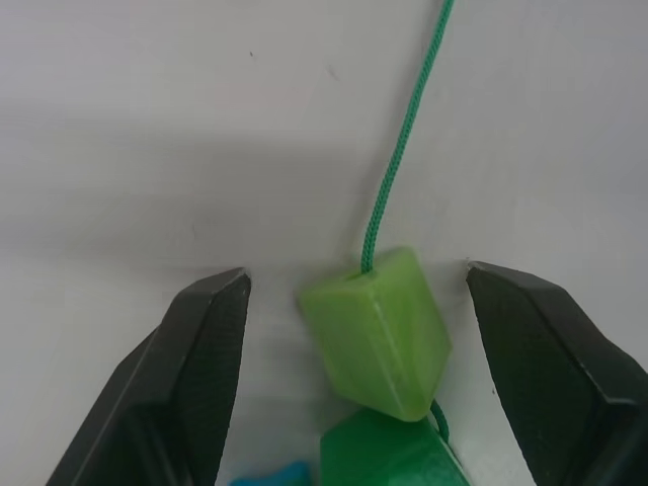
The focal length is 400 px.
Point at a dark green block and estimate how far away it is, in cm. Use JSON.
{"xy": [390, 460], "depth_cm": 8.1}
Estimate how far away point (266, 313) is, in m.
0.10
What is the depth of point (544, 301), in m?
0.07
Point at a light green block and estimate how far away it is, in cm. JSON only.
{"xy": [374, 329], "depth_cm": 7.8}
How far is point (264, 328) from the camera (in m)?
0.10
